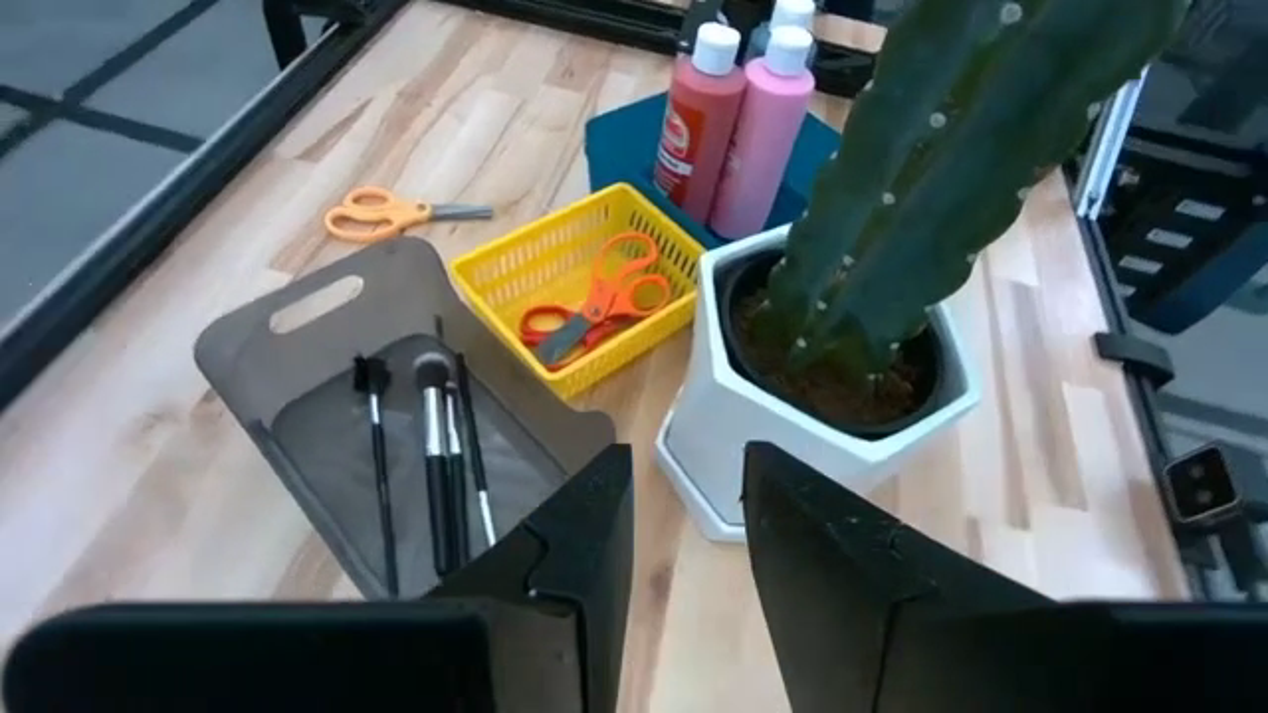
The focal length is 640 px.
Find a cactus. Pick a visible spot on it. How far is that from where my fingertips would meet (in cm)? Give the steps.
Where the fingertips would meet: pixel (697, 474), depth ≈ 11.0 cm
Cactus: pixel (1001, 70), depth ≈ 17.4 cm
Forward = object depth - fingertip depth = 17.4 - 11.0 = 6.4 cm
Right of the fingertips ≈ 9.0 cm
Down from the fingertips ≈ -10.0 cm
Total distance = sqrt(forward^2 + right^2 + down^2) = sqrt(6.4^2 + 9.0^2 + (-10.0)^2) = 14.9 cm
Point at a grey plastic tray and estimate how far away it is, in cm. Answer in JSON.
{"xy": [280, 375], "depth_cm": 37.9}
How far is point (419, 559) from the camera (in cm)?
34.9
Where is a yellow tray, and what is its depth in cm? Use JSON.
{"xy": [526, 270], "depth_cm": 45.2}
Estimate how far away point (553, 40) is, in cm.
69.0
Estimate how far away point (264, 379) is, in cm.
37.3
